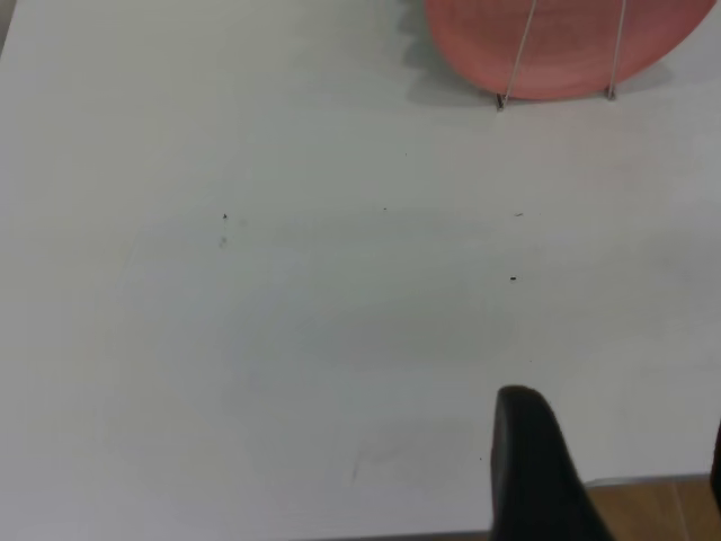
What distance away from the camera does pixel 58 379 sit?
46.4cm

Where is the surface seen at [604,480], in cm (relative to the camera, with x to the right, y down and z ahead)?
(13.9, 11.9, 40.9)

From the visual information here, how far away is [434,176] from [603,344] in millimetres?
169

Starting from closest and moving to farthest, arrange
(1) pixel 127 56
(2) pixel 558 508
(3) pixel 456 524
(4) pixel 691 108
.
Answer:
(2) pixel 558 508 < (3) pixel 456 524 < (4) pixel 691 108 < (1) pixel 127 56

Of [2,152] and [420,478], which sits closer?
[420,478]

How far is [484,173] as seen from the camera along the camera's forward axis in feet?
1.664

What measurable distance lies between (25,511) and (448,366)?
0.909ft

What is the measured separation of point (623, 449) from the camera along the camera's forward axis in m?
0.416

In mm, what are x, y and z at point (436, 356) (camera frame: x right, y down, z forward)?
(45, 51, 449)

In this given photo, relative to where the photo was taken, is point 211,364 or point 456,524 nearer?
point 456,524

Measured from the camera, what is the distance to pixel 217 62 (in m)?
0.573

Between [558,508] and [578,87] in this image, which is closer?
[558,508]

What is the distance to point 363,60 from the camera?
22.13 inches

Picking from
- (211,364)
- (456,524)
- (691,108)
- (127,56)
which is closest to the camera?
(456,524)

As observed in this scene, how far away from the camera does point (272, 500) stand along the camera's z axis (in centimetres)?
41.8

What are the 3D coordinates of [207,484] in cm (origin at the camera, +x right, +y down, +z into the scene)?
(-9.8, 12.6, 42.6)

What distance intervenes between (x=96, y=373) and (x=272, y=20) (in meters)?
0.324

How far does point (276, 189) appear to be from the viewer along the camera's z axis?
0.515 m

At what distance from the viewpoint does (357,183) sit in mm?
512

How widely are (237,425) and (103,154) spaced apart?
24.8 cm

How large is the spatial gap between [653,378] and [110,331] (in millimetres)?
357

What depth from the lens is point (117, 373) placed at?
46.2 cm

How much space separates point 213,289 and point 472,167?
0.681 ft
